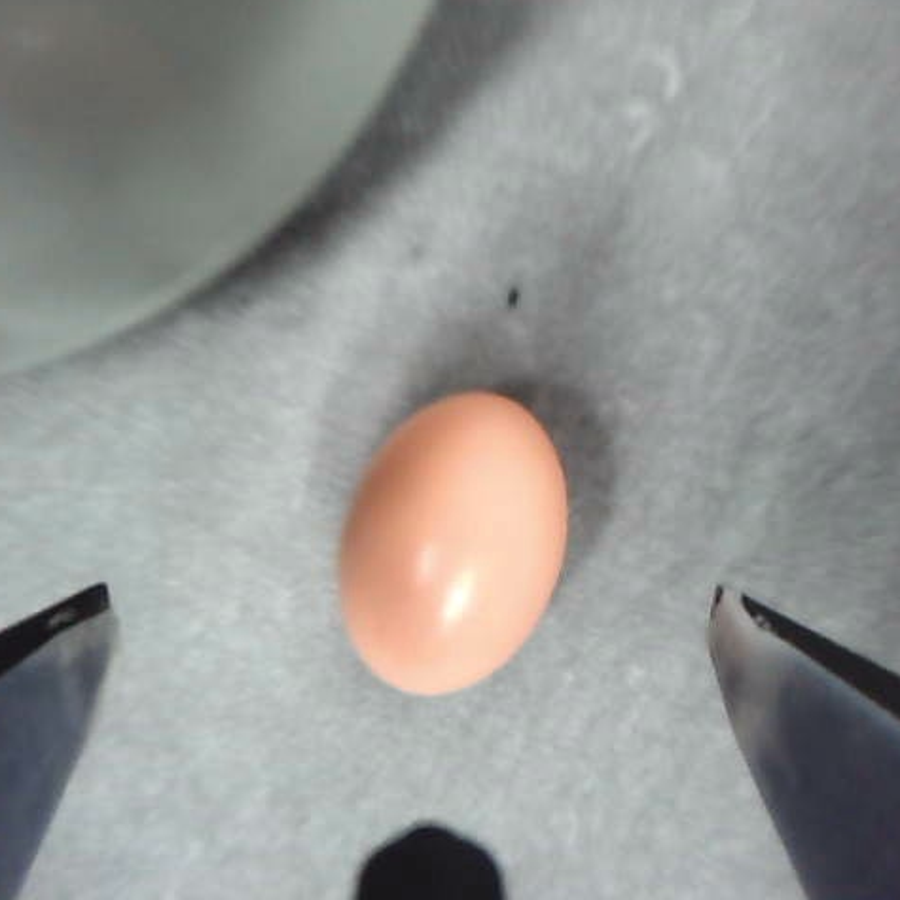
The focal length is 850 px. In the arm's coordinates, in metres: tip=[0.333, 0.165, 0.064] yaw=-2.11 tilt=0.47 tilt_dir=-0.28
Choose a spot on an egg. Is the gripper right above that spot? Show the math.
Egg: at (457, 537)
Where the gripper would land: (432, 592)
Gap right in the picture ~ 0.005 m
Gap up in the picture ~ 0.011 m
Picture right, in the arm's axes = (cos(yaw), sin(yaw)) = (cos(-2.11), sin(-2.11)) = (-0.513, -0.858)
Picture up, in the arm's axes = (-sin(yaw), cos(yaw)) = (0.858, -0.513)
Move = gap right * picture right + gap up * picture up = 0.005 * (-0.513, -0.858) + 0.011 * (0.858, -0.513) = (0.007, -0.010) m
New position = tip + move = (0.333, 0.165) + (0.007, -0.010) = (0.340, 0.155) m
Distance to move = sqrt(0.007**2 + (-0.010)**2) = 0.012 m
Lined up (within 0.02 m)? 0.012 < 0.02, so yes
